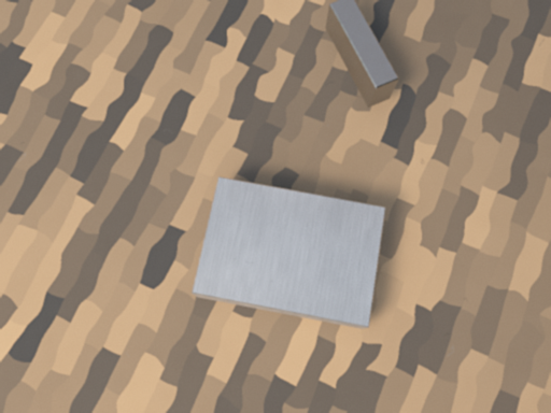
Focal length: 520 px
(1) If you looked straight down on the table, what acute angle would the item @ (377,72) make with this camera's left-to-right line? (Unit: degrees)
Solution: about 66°
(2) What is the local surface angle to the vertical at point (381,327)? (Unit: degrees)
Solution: about 90°
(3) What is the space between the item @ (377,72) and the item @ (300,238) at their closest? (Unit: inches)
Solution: about 3.2 inches
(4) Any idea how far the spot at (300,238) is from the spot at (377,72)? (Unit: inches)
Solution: about 5.1 inches
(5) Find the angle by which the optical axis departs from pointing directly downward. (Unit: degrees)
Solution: about 15°
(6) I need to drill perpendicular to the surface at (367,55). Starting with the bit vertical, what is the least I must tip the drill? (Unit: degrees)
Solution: about 1°
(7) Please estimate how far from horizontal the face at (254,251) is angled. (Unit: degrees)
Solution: about 0°
